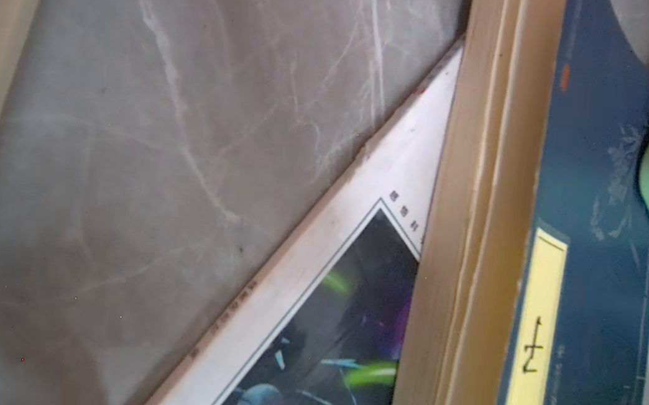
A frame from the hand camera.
| depth of point (271,237) (centimeters) | 11.7 |
| camera range to point (326,72) (centimeters) | 12.3 |
| depth order point (307,261) vs point (592,313) - farther | point (592,313) |
